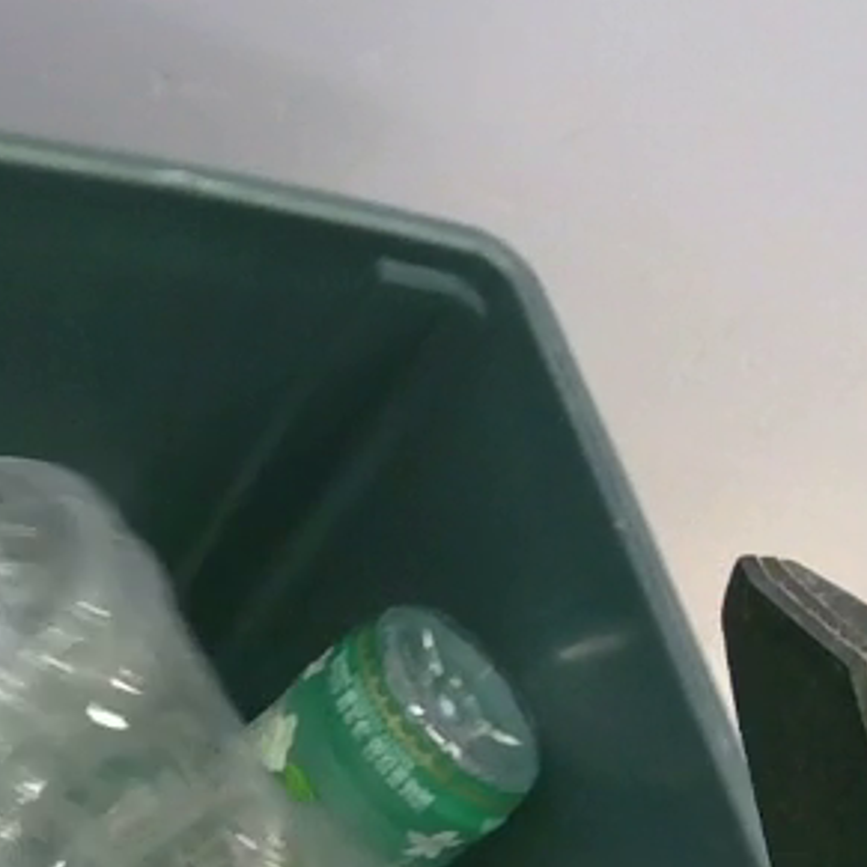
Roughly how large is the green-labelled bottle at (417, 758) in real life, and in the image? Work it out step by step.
Physical size ≈ 6.2 cm
Edges: (325, 652), (483, 834)
Apparent size = √((483 - 325)² + (834 - 652)²) = 241 px
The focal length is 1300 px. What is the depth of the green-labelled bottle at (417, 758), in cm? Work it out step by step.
Distance = focal length · physical size / apparent size = 1300 · 6.2 / 241 = 33.4 cm
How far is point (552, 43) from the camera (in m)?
0.429
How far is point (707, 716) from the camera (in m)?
0.320
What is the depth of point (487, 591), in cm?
38.8
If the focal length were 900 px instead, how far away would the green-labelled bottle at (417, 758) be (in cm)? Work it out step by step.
Distance = focal length · physical size / apparent size = 900 · 6.2 / 241 = 23.2 cm
